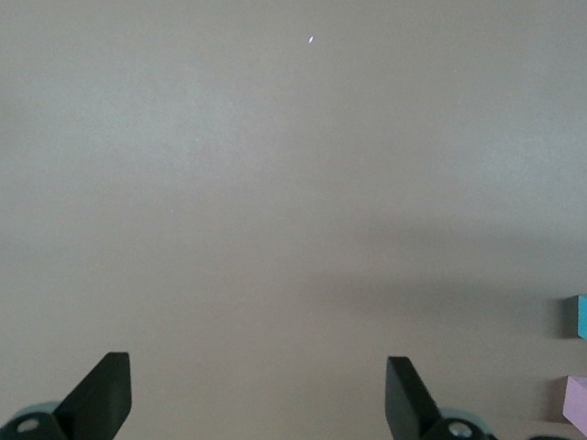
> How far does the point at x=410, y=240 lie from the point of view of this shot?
24.2in from the camera.
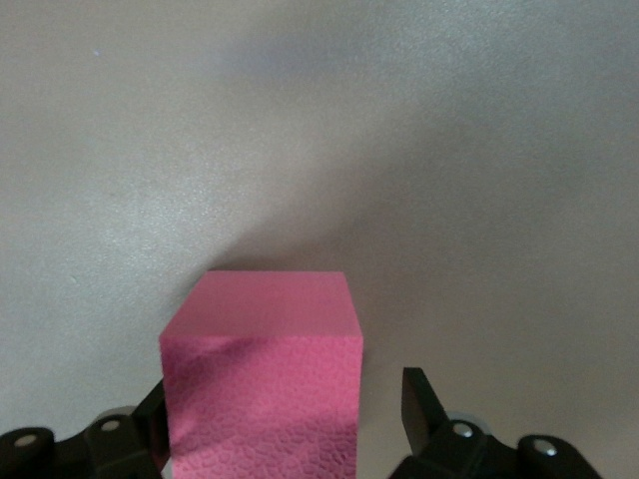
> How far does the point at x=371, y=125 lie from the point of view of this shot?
6.2in from the camera.
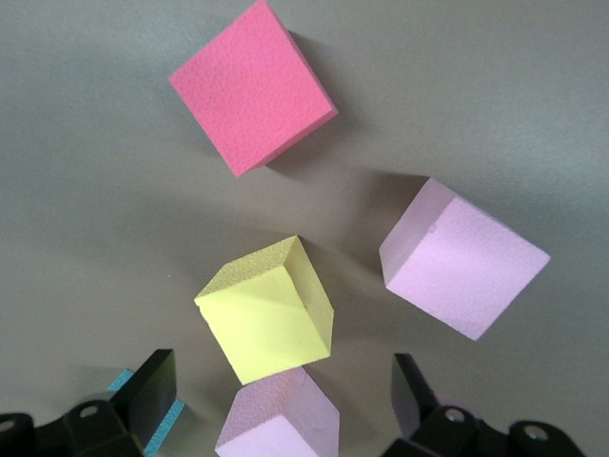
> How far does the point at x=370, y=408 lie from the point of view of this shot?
11.7in from the camera.
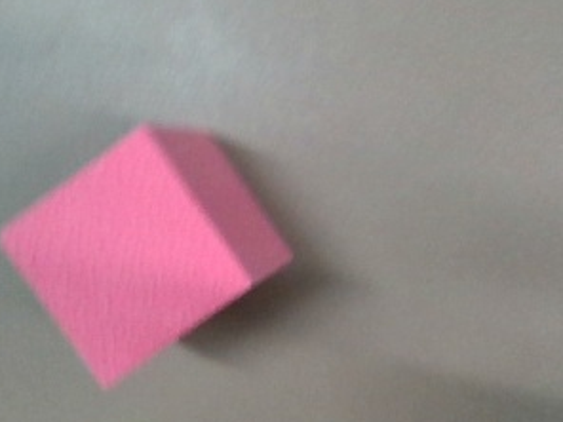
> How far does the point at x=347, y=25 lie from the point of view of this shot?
10.9in from the camera.
